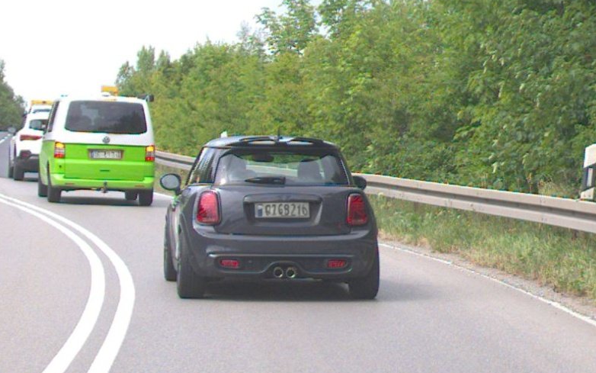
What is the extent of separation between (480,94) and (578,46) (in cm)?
985

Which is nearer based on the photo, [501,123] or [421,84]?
[501,123]

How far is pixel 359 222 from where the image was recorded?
21762 millimetres

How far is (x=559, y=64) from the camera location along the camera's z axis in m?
34.8

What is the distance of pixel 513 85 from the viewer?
42023 millimetres

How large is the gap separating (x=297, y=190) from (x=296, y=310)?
136 cm

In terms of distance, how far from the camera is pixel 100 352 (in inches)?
669

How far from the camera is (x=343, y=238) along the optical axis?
71.3 ft

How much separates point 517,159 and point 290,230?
15.4 meters

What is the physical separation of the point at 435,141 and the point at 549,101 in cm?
517

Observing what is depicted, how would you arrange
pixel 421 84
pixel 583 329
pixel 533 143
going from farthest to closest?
pixel 421 84 → pixel 533 143 → pixel 583 329

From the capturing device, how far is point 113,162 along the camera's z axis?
45.9 meters

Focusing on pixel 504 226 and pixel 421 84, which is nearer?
pixel 504 226

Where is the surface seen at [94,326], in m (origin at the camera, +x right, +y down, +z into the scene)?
(-1.47, 1.00, 19.02)

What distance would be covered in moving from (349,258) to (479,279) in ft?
12.0

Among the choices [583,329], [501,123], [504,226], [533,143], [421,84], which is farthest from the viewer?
[421,84]

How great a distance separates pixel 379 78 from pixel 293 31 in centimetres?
1448

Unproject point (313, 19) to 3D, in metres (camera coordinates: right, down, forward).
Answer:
(0.36, -3.91, 61.68)

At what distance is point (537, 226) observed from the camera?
104ft

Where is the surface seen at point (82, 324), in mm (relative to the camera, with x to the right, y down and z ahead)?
(-1549, 989, 18936)

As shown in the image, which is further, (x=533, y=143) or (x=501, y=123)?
(x=501, y=123)

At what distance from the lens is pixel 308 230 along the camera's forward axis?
2178 centimetres

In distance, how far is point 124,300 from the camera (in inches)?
851
